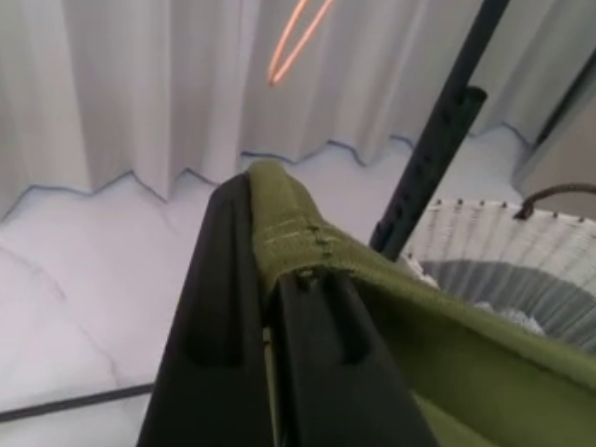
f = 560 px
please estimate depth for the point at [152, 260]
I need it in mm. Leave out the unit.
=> 1286
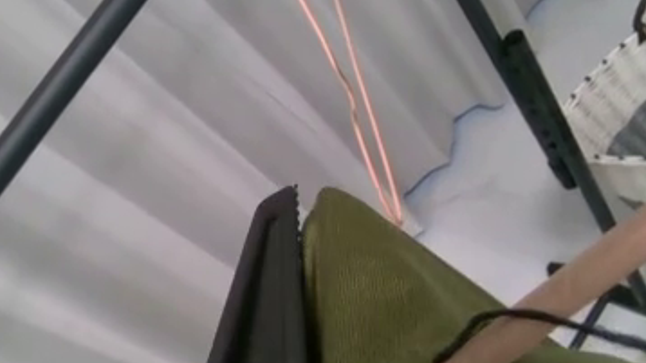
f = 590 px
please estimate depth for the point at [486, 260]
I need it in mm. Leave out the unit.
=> 1440
